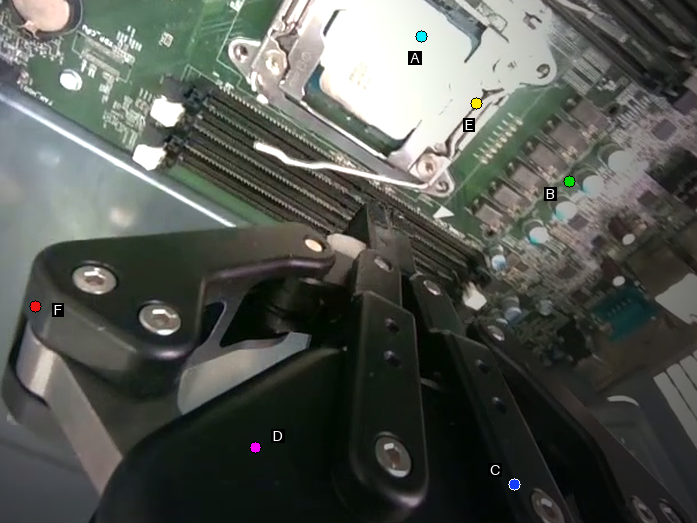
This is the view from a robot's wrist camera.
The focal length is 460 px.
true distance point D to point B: 7 inches
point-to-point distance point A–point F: 5 inches
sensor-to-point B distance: 7 inches
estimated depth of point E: 7 inches
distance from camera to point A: 6 inches
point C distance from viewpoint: 3 inches
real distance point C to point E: 5 inches
